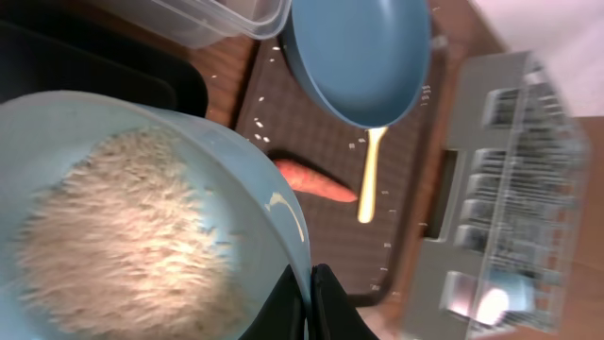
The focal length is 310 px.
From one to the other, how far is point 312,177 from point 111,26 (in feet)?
0.668

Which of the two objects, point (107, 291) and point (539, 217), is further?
point (539, 217)

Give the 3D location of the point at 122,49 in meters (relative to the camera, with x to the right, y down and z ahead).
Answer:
(-0.122, -0.081, 0.204)

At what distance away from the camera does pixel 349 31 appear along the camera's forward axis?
34.9 cm

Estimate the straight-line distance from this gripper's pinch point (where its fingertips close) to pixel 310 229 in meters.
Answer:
0.250

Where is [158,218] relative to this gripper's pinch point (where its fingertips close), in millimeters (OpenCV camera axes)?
(-52, -16, 16)

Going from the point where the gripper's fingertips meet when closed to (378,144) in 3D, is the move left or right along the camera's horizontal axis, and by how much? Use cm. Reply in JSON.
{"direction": "right", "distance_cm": 9.8}

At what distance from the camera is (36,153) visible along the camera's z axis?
0.095 meters

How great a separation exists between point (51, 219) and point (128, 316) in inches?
1.75

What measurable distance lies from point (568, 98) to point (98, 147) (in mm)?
1011

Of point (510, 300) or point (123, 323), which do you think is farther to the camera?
point (510, 300)

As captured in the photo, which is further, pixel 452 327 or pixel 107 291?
pixel 452 327

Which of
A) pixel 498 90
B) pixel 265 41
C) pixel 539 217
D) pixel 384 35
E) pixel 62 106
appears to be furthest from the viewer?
pixel 539 217

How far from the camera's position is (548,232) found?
0.747 m

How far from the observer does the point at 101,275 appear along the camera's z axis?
0.111m

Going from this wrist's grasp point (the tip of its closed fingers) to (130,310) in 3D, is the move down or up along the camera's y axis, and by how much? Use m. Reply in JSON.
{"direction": "down", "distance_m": 0.018}

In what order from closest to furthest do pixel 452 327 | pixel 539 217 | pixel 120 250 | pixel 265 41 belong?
pixel 120 250, pixel 265 41, pixel 452 327, pixel 539 217

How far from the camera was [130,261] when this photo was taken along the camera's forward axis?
0.112m

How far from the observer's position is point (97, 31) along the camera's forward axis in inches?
7.54

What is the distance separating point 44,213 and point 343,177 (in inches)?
11.62

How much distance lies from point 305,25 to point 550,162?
69.4 cm

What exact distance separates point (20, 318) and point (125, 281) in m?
0.039

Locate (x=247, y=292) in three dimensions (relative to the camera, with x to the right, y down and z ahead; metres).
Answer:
(-0.021, 0.045, 0.113)

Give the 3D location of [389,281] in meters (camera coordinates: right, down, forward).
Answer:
(0.122, 0.160, 0.439)

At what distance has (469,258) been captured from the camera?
0.436 metres

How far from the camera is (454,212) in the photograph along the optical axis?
468 mm

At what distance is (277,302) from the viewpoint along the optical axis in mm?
68
